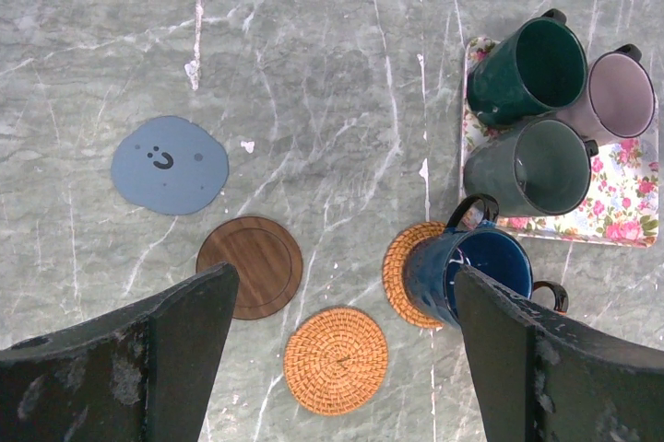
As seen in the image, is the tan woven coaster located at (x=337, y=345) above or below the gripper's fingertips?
In the image, the tan woven coaster located at (x=337, y=345) is below the gripper's fingertips.
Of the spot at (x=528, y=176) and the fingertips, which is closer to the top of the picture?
The spot at (x=528, y=176) is closer to the top edge than the fingertips.
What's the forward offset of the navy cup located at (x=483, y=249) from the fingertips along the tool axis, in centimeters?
Approx. 13.4cm.
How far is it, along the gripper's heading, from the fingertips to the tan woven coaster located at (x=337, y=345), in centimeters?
Something like 6.4cm.
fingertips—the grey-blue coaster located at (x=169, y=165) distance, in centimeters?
roughly 25.0cm
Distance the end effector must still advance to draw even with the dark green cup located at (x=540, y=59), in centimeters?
30.9cm more.
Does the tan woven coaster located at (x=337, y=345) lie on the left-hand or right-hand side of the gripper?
Left, as far as I can tell.
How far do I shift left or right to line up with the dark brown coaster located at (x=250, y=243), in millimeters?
About 91mm to the left.
